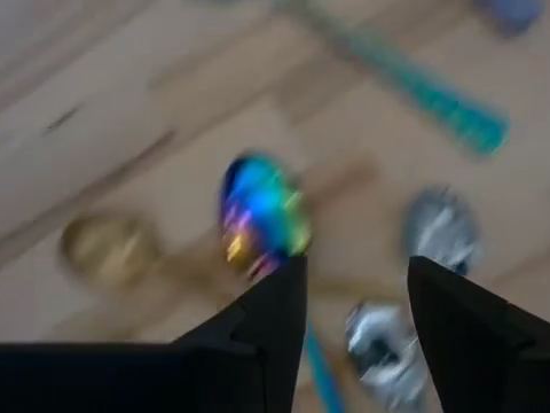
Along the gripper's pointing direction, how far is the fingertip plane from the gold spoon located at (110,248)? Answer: 61 millimeters
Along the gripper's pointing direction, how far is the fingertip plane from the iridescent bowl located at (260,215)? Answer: 63 millimeters
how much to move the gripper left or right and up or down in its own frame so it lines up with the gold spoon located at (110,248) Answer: left by 114 millimeters / down by 21 millimeters
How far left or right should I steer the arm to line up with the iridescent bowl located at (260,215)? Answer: left by 42 millimeters
